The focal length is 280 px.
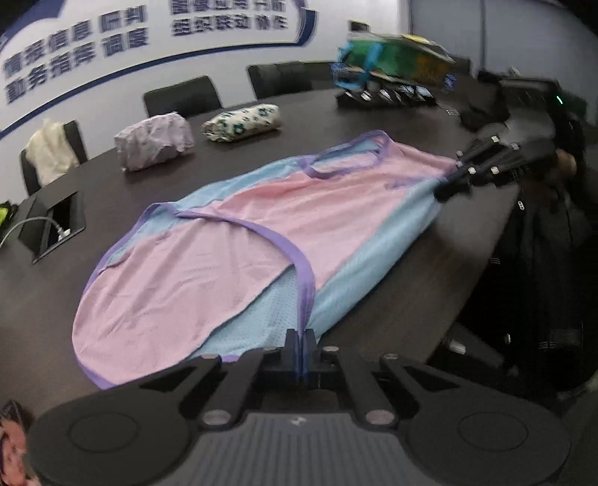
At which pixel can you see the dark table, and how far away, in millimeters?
[430,292], 213 millimeters

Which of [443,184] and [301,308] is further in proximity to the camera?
[443,184]

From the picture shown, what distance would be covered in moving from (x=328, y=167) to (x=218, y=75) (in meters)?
2.804

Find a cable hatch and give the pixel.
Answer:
(52, 228)

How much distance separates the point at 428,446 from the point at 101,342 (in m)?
0.239

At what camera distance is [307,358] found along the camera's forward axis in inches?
4.54

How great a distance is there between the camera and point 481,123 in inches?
26.14

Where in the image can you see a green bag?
(392, 64)

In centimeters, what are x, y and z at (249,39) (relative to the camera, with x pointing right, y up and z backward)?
(-54.4, 254.8, -223.2)

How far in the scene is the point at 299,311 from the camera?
0.190m

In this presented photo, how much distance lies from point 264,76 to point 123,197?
1.619m

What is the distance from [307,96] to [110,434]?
1401mm

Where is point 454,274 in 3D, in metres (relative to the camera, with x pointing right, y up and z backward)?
(0.141, -0.004, -0.225)

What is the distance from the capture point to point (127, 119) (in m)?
1.906

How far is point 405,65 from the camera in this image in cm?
65.3

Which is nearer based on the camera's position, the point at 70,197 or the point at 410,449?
the point at 410,449

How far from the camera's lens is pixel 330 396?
0.155 metres

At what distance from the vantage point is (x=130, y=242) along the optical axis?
0.942 feet

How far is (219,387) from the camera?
0.074 metres

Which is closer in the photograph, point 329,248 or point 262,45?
point 329,248
